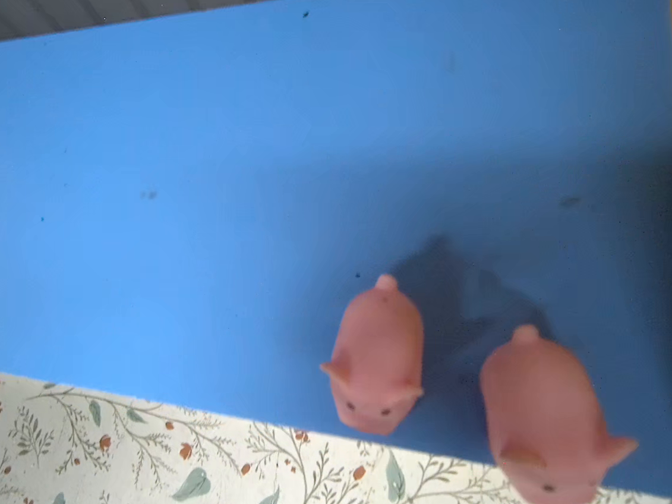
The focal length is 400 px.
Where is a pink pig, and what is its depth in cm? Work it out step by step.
Position in the image: (555, 449)
Endpoints: (494, 457), (592, 387)
Apparent span = √((592 − 494)² + (457 − 387)²) = 120 px
Physical span ≈ 3.3 cm
Distance = focal length × physical span / apparent span = 400 × 3.3 / 120 = 11.0 cm
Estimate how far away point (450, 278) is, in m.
0.153
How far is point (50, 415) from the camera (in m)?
0.361
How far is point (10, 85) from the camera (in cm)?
25.6
